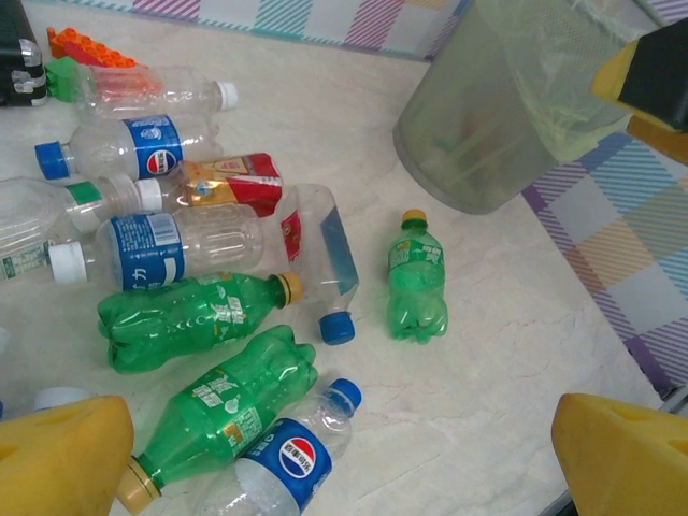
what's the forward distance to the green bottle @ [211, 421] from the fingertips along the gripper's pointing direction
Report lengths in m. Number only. 0.133
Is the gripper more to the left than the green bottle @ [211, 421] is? No.
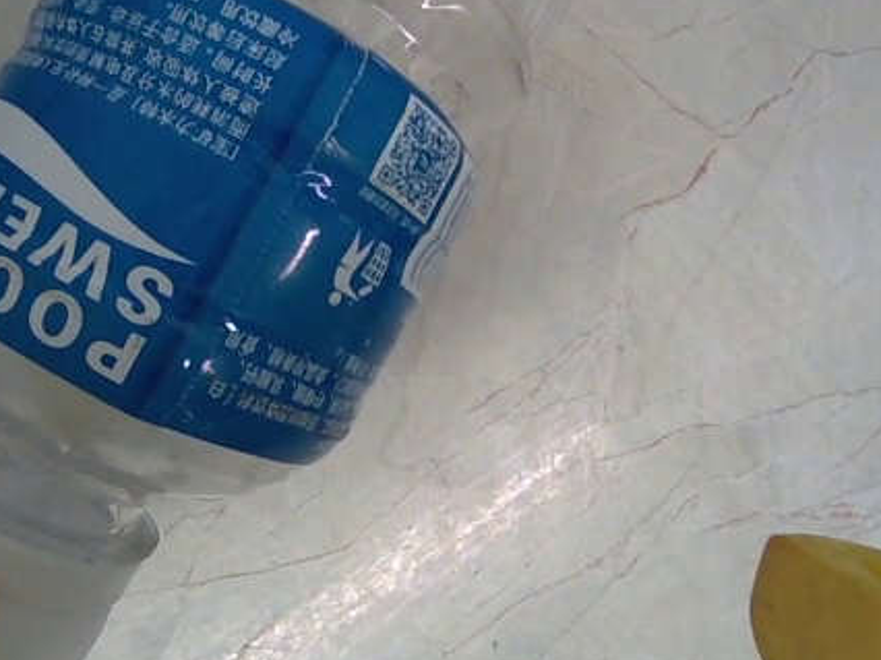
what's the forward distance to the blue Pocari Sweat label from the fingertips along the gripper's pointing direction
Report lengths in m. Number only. 0.009
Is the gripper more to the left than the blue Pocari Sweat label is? No.
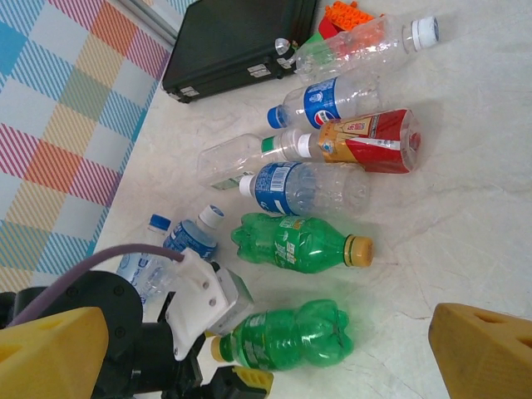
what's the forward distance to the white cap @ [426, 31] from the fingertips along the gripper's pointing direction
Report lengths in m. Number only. 0.319
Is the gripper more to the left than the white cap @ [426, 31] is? Yes.
